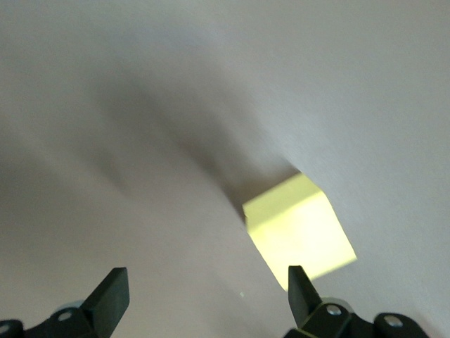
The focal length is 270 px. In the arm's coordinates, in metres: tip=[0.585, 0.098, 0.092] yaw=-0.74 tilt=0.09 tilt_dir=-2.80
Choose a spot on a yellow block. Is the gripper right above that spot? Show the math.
Yellow block: pixel (294, 228)
Spot straight below the gripper: (218, 213)
Offset right in the image ≈ 0.059 m
Offset up in the image ≈ 0.010 m, ignoring height (the point only appears below the landing spot because of the viewpoint)
Image right, in the arm's axes = (cos(yaw), sin(yaw)) = (cos(-0.74), sin(-0.74)) = (0.738, -0.674)
Image up, in the arm's axes = (-sin(yaw), cos(yaw)) = (0.674, 0.738)
Move = offset right × image right + offset up × image up = 0.059 × (0.738, -0.674) + 0.010 × (0.674, 0.738) = (0.050, -0.032) m
New position = tip + move = (0.585, 0.098) + (0.050, -0.032) = (0.635, 0.066) m
Length of the move = √(0.050² + (-0.032)²) = 0.059 m
Lined up (within 0.02 m)? 0.059 ≥ 0.02, so no
